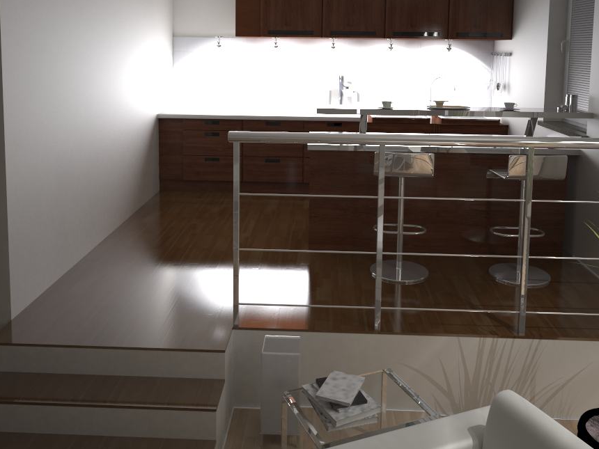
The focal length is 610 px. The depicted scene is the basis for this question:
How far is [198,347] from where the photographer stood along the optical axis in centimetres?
319

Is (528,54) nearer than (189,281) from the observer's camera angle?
No

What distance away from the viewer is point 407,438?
231 centimetres

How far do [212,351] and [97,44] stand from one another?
2467mm

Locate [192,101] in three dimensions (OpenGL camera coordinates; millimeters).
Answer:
(-1188, 1346, -6641)

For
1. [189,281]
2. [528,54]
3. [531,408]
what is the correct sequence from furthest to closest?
[528,54]
[189,281]
[531,408]

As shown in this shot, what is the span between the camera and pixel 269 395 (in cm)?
315

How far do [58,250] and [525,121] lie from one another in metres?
4.02

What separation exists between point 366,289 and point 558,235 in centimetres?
161

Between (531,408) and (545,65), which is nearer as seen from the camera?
(531,408)

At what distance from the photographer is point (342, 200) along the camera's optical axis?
177 inches

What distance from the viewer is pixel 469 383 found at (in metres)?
3.44

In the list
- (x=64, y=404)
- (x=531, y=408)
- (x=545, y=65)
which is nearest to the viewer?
(x=531, y=408)

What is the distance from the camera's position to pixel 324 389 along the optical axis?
2762 mm

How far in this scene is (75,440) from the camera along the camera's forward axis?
9.84 ft

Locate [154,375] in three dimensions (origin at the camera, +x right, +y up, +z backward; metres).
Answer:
(-0.72, -0.74, -3.22)

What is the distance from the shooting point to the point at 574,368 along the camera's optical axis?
3.40 metres

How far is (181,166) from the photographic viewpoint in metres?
6.23

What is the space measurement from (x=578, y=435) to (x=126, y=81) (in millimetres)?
4026

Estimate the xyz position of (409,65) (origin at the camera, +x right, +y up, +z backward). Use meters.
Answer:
(1.20, 1.71, -6.43)

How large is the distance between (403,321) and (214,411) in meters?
1.14

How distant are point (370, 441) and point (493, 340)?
1.33 metres

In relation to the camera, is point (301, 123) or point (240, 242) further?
point (301, 123)
